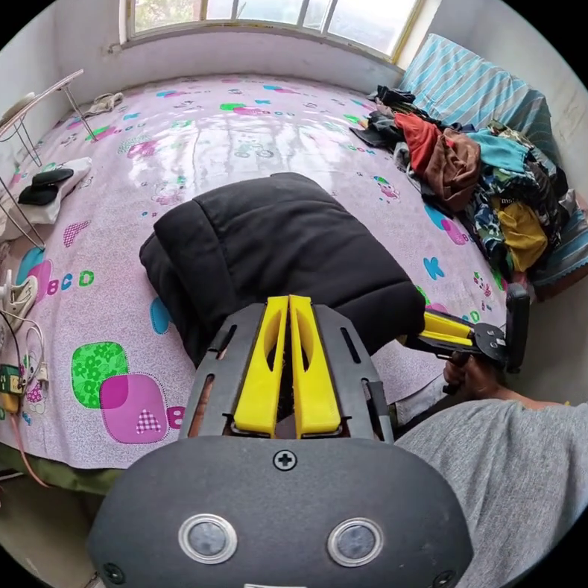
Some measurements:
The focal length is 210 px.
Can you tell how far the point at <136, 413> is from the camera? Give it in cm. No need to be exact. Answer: 25 centimetres, roughly.
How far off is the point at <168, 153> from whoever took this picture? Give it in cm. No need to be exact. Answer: The depth is 52 centimetres.
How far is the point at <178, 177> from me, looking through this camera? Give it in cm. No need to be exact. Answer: Around 48 centimetres.
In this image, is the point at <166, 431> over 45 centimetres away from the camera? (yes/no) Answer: no
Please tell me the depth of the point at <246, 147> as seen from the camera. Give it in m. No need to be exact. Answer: Roughly 0.59 metres.
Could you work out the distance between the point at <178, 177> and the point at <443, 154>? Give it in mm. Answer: roughly 1041 millimetres
